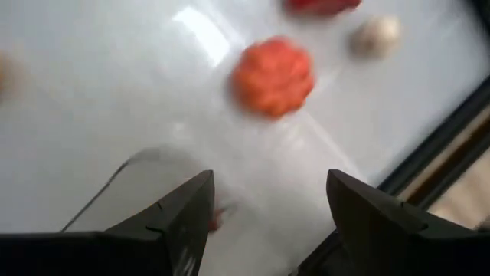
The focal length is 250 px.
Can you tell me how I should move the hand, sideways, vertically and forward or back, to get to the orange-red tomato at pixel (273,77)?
0.01 m right / 0.03 m up / 0.16 m forward

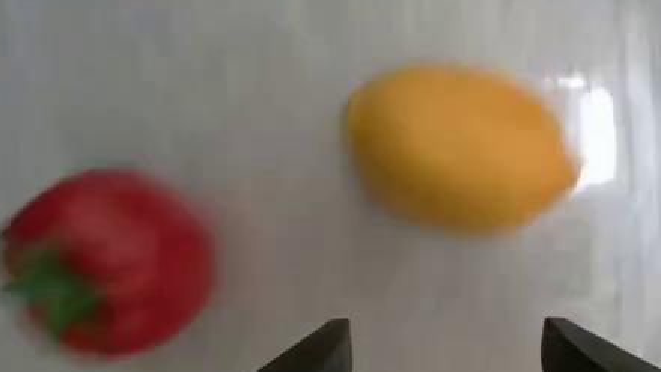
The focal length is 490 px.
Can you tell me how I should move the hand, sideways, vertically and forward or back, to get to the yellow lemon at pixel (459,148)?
0.01 m right / 0.03 m up / 0.08 m forward

